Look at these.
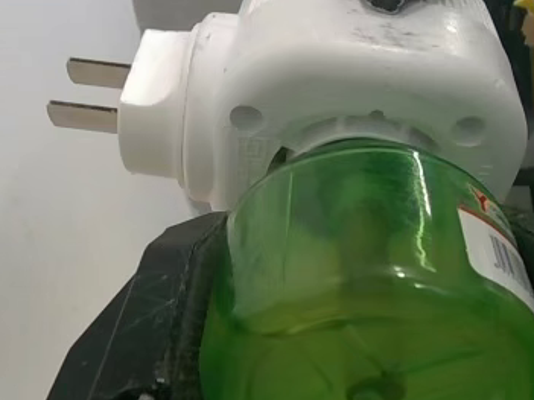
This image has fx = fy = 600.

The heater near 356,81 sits 0.091 m from the camera.
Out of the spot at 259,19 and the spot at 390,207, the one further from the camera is the spot at 259,19.
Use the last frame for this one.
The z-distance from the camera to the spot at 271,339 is 0.070 m.
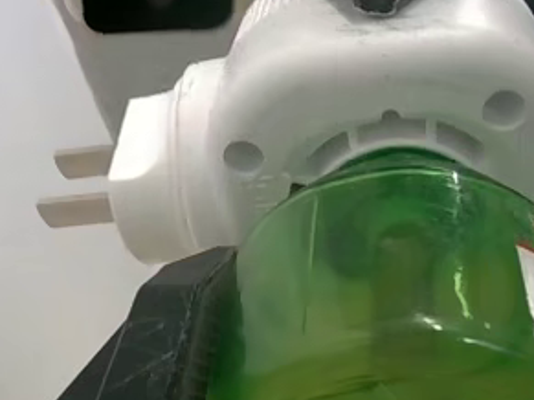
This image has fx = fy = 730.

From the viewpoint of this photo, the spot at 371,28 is 0.096 m away.
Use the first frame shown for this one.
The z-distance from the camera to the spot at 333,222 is 0.073 m.
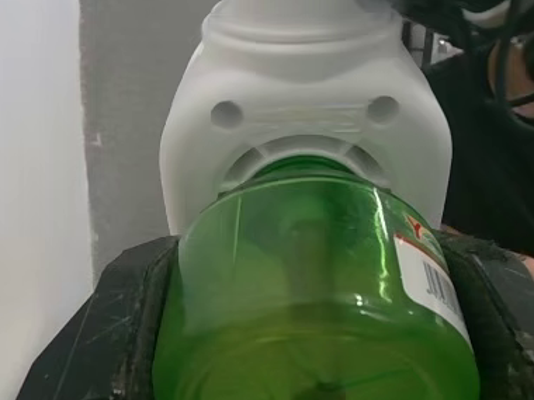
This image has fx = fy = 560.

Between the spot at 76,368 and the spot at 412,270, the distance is 0.043 m.
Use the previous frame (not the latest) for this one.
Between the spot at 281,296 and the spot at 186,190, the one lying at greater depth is the spot at 186,190.
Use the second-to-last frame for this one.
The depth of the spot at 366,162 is 0.091 m.
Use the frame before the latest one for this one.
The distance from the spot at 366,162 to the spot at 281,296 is 0.024 m.
